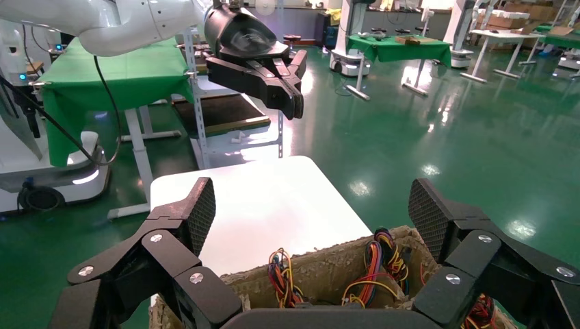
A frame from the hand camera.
**Question:** Depth-wise, the white table at pixel (252, 205) or the point at (148, 83): which comes first? Answer in a sentence.
**Answer:** The white table at pixel (252, 205) is closest.

**Question:** Estimate the camera's range to the point at (251, 294). No need to be exact. Tell me briefly.
**Answer:** 0.4 m, roughly.

**Question:** depth from camera for the point at (393, 187)
No need to be exact. Tell me briefly.
**Answer:** About 1.9 m.

**Question:** How far away does the point at (383, 198) sit from the point where this was shot? No need to be exact. Answer in a sentence.
**Answer:** The depth is 1.9 m.

**Question:** Give an estimate of the distance between the point at (121, 168) and the white table at pixel (252, 205). No need to be exact. Tell me briefly.
**Answer:** Approximately 1.5 m.

**Question:** In this image, which is closer: the point at (521, 118) or the point at (210, 114)? Tell me briefly.
**Answer:** Should be the point at (210, 114).

